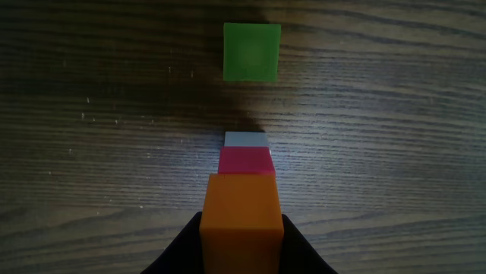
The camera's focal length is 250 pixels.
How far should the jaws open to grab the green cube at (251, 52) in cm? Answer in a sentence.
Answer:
The green cube at (251, 52) is approximately 2.6 centimeters in width.
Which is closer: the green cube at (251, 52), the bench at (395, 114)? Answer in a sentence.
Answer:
Of the green cube at (251, 52) and the bench at (395, 114), nearest the camera position is the green cube.
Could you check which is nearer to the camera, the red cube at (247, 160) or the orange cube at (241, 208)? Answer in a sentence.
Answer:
The nearer to the camera, of the red cube at (247, 160) and the orange cube at (241, 208), is the orange cube.
